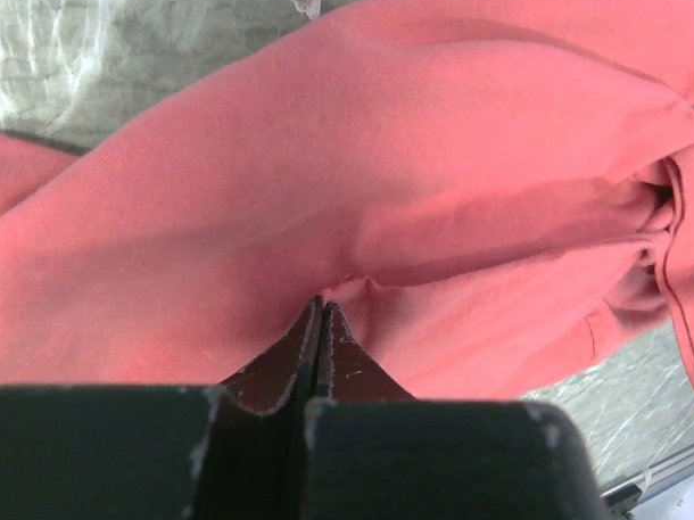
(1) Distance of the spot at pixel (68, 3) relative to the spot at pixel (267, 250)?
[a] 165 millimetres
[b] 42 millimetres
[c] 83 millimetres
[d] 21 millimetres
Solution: [c]
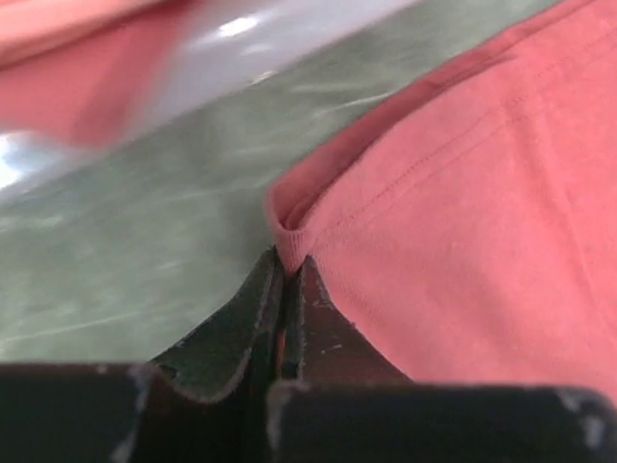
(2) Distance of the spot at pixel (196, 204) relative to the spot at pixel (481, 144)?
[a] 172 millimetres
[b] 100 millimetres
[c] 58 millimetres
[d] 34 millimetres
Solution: [b]
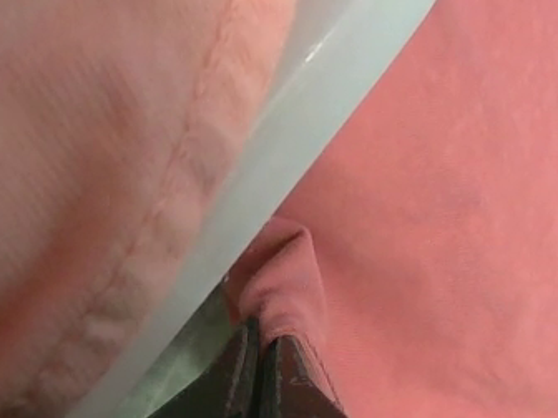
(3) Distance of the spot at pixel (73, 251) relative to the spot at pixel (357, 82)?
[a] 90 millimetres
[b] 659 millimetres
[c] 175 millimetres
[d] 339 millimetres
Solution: [a]
